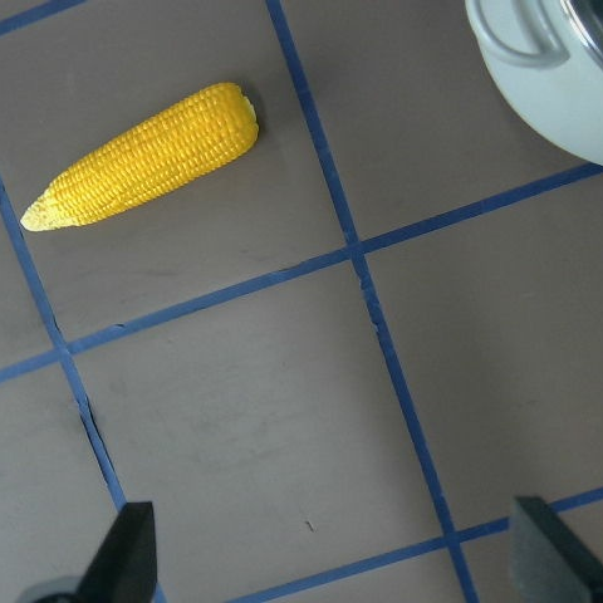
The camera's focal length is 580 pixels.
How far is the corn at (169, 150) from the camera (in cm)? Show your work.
Physical span ≈ 18.4 cm
Edge pixels: (25, 227), (252, 106)
Apparent span = √((252 - 25)² + (227 - 106)²) = 257 px
Depth = focal length × physical span / apparent span = 580 × 18.4 / 257 = 41.5 cm
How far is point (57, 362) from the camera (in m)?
0.456
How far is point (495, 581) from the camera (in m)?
0.460
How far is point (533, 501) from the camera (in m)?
0.139
